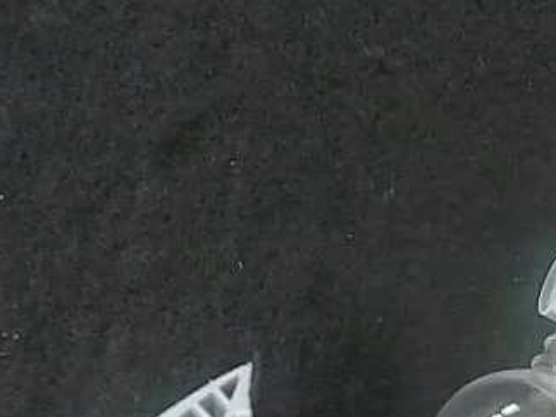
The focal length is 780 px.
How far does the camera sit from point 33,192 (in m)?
0.183

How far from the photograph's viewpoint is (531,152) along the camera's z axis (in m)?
0.194

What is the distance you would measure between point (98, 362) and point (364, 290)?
0.200ft

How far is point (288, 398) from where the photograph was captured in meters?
0.171

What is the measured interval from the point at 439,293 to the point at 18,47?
0.114 m

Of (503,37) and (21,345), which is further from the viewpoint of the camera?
(503,37)

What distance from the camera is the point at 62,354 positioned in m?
0.172

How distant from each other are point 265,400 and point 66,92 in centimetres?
8.5

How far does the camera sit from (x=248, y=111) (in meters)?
0.193

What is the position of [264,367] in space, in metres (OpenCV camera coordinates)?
(-0.003, 0.035, 0.173)

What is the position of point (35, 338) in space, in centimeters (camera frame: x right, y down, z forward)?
(-5.2, 2.8, 17.2)

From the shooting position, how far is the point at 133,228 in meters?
0.181

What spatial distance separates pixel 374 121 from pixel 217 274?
5.4 centimetres

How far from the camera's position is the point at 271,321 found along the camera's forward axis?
176 mm

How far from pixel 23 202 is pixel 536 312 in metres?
0.120

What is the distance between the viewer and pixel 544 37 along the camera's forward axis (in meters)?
0.205

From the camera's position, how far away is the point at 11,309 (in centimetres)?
17.4

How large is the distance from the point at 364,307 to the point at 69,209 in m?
0.070

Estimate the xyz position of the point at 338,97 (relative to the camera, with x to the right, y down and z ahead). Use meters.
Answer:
(0.015, -0.027, 0.195)
